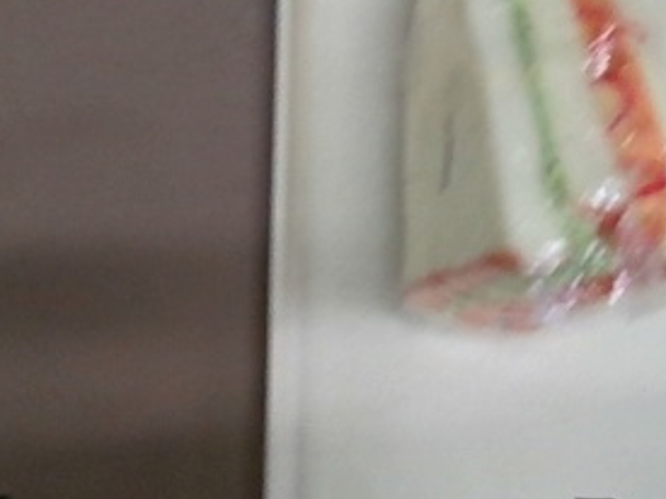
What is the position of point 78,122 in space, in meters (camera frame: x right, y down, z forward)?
(-0.076, -0.038, 0.282)

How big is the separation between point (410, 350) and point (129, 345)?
0.283ft

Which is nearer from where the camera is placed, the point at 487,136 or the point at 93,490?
the point at 487,136

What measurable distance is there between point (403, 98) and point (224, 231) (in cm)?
6.8

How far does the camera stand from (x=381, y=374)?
29.4cm

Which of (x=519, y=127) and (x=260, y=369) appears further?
(x=260, y=369)

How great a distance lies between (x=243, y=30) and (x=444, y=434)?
139 mm

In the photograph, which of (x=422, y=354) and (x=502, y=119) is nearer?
(x=502, y=119)

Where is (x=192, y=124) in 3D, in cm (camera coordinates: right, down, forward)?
(-4.2, -3.8, 28.4)

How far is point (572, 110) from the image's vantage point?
0.709 ft

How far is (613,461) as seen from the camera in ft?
0.982

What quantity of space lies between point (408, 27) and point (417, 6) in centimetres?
2.0

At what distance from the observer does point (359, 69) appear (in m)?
0.281

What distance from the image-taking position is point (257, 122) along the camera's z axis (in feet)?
0.934

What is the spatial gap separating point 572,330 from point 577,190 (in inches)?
3.65

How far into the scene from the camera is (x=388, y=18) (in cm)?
28.0

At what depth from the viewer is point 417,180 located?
0.265 m

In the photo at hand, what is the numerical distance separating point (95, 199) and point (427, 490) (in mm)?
137

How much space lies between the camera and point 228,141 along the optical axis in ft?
0.935

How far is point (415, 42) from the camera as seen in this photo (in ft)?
0.866

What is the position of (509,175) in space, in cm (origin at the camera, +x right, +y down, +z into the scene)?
(4.1, -1.7, 21.5)
